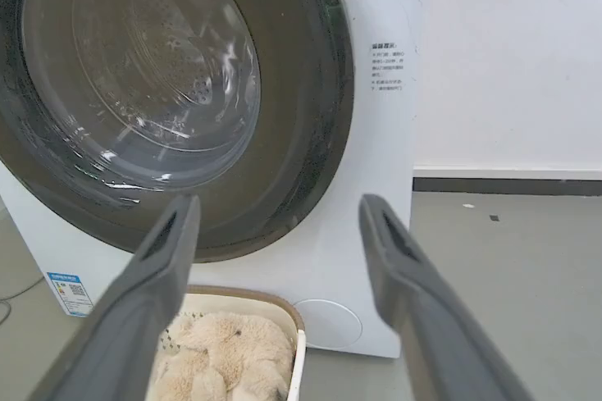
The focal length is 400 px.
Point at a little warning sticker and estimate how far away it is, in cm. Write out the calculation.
Location: (387, 52)
Edges: (387, 43), (387, 90)
Apparent size = 90 - 43 = 47 px
Actual size ≈ 4.5 cm
Distance from the camera = focal length × actual size / apparent size = 400 × 4.5 / 47 = 38.3 cm
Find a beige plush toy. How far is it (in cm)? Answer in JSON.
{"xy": [219, 390], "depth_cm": 49.2}
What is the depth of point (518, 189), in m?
0.96
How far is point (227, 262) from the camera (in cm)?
58.7
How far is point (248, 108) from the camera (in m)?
0.48
